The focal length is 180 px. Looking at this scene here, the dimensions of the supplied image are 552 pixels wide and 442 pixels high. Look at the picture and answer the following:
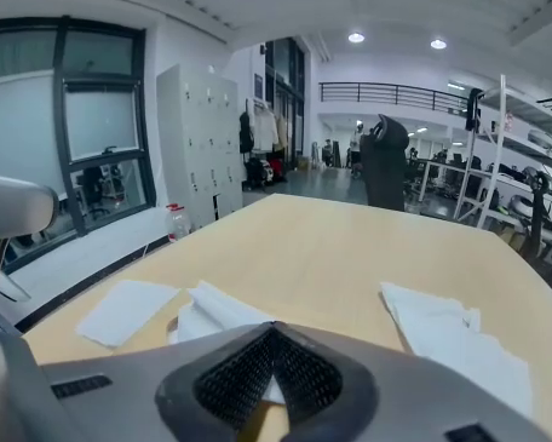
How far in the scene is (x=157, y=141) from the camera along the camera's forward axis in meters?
1.649

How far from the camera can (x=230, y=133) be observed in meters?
2.043

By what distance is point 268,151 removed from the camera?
3.229m

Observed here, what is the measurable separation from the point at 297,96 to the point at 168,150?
4.333 m

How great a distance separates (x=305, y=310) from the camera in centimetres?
24.0

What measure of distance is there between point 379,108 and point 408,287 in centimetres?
543.7

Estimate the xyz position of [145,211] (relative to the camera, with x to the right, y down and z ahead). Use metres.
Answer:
(-1.539, -0.134, 1.913)

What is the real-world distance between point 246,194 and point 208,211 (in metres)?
1.018

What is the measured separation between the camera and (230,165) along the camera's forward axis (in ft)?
7.075

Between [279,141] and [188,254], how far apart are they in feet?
10.427

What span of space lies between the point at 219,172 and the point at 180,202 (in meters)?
0.545

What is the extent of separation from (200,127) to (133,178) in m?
1.034

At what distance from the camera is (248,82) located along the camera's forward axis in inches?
106.59

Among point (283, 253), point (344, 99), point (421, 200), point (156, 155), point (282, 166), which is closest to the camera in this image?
point (283, 253)

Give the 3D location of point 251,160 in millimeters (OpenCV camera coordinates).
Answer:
(-406, -998, 2946)

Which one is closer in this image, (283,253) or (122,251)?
(283,253)

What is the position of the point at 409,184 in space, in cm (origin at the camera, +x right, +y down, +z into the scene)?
(256.1, -73.0, 306.8)

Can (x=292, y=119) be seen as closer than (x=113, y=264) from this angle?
No

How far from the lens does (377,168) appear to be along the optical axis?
816 millimetres

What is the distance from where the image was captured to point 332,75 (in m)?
4.227

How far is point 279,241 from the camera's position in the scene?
0.432m

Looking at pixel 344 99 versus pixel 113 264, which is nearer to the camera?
pixel 113 264

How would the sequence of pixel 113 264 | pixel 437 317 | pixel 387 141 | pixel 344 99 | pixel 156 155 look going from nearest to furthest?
pixel 437 317 < pixel 387 141 < pixel 113 264 < pixel 156 155 < pixel 344 99
